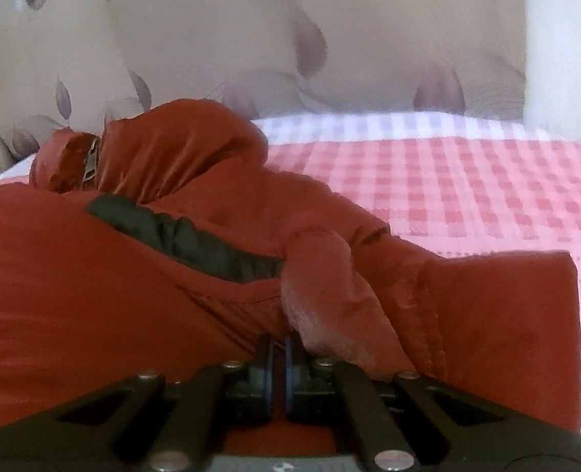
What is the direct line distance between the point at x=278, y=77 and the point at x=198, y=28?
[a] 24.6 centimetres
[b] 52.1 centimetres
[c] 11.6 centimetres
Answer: c
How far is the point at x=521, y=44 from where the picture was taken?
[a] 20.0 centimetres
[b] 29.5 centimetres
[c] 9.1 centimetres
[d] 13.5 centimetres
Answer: b
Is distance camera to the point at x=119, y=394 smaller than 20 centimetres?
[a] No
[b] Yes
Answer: b
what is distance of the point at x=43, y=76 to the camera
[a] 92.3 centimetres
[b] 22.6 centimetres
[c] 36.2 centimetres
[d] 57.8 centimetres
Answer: d
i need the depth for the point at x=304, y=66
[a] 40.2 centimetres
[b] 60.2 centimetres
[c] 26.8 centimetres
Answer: a
